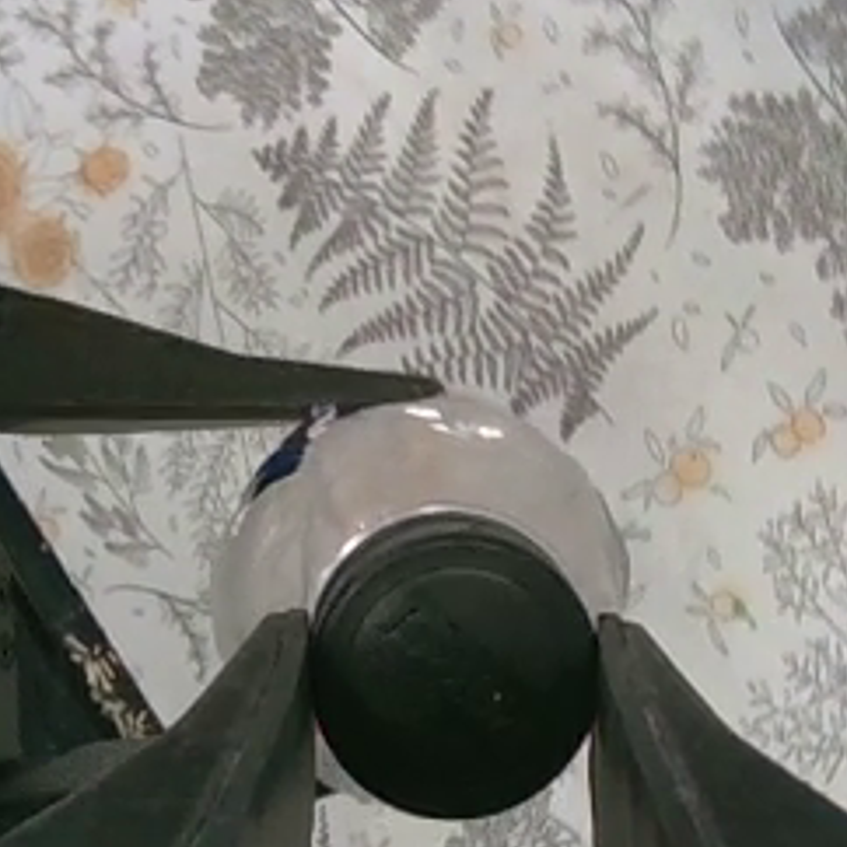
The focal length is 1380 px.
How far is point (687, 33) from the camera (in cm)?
43.2
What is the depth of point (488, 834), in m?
0.428
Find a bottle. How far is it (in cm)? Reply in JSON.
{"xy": [449, 544], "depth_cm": 14.0}
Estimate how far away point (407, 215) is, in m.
0.461
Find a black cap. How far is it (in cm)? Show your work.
Pixel: (456, 656)
Endpoints: (455, 516), (455, 817)
Size in the image = 817 - 516 = 301 px
Actual size: about 3.1 cm
Distance from the camera = focal length * actual size / size in the image = 1380 * 3.1 / 301 = 14.2 cm
